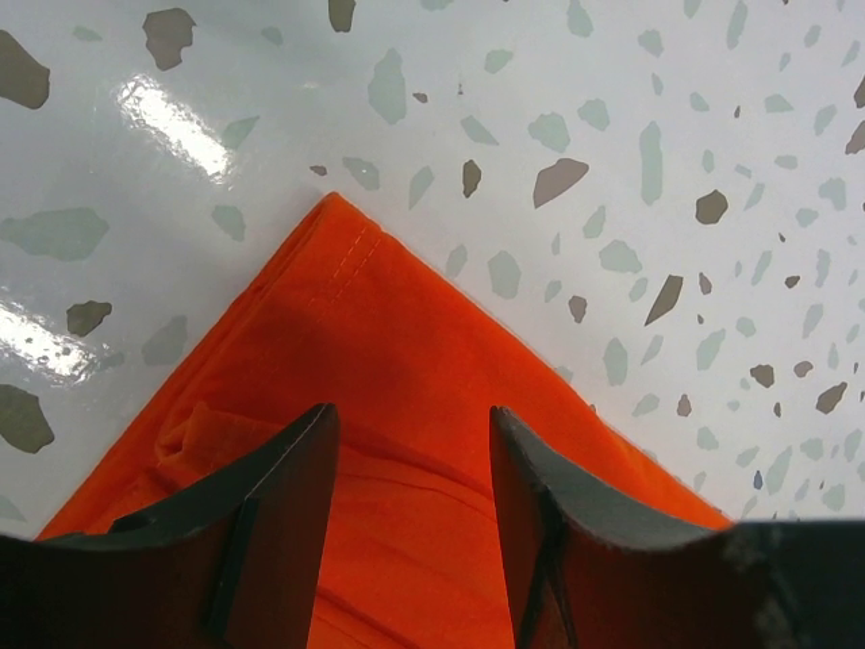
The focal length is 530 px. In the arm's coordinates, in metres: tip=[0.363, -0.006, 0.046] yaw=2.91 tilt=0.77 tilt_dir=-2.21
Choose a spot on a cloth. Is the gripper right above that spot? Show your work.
Cloth: pixel (346, 323)
Spot straight below the gripper: (381, 388)
Offset right in the image ≈ -0.012 m
Offset up in the image ≈ 0.023 m
Image right, in the arm's axes = (cos(yaw), sin(yaw)) = (cos(2.91), sin(2.91)) = (-0.973, 0.230)
Image up, in the arm's axes = (-sin(yaw), cos(yaw)) = (-0.230, -0.973)
Move = offset right * image right + offset up * image up = -0.012 * (-0.973, 0.230) + 0.023 * (-0.230, -0.973) = (0.006, -0.025) m
Target = tip + move = (0.363, -0.006) + (0.006, -0.025) = (0.369, -0.031) m
Distance to move = sqrt(0.006^2 + (-0.025)^2) = 0.026 m
Lined up (within 0.02 m)? 0.026 >= 0.02, so no
